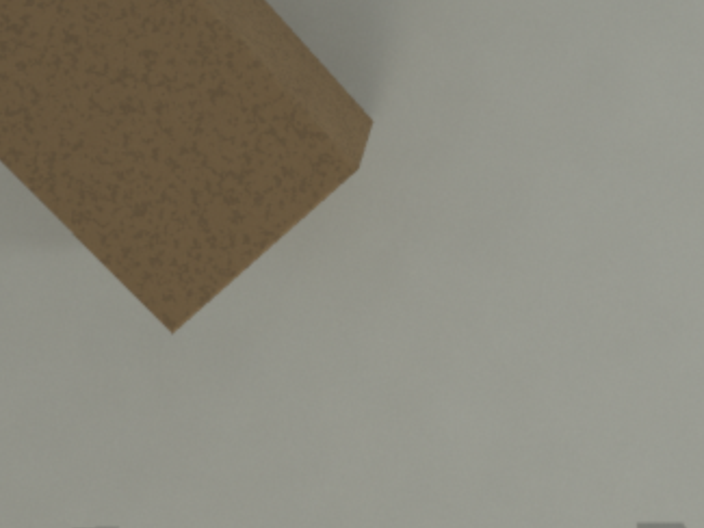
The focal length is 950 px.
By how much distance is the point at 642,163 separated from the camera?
0.909 ft

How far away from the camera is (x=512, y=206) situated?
283 mm

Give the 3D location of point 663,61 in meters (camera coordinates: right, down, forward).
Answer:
(0.089, -0.058, 0.269)

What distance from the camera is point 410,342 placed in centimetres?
29.6

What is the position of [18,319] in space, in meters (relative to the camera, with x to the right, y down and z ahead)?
(-0.105, 0.017, 0.301)

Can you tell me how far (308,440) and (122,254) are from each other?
123 mm

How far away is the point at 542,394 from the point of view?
11.73 inches

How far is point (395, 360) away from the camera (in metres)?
0.30

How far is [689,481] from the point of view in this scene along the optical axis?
30.3 cm

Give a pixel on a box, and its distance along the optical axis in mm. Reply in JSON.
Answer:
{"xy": [124, 74], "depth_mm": 194}

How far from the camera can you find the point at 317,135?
0.640 feet

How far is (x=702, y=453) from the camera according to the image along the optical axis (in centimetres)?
30.0
